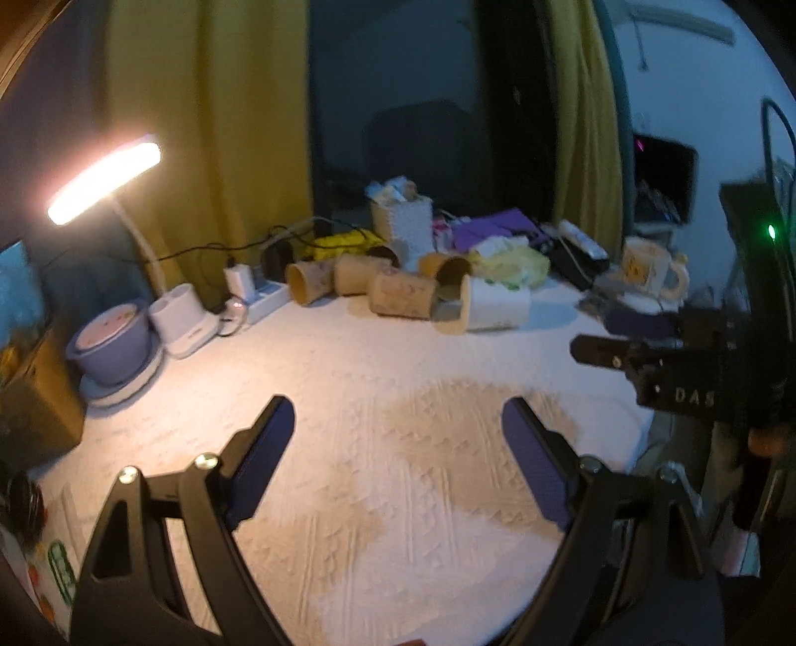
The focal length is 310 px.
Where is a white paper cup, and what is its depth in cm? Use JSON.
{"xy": [487, 306], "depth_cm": 35.3}
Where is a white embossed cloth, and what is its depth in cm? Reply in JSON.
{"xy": [396, 523], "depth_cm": 19.6}
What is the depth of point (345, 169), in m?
0.616
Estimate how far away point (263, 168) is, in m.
0.432
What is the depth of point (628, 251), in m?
0.411
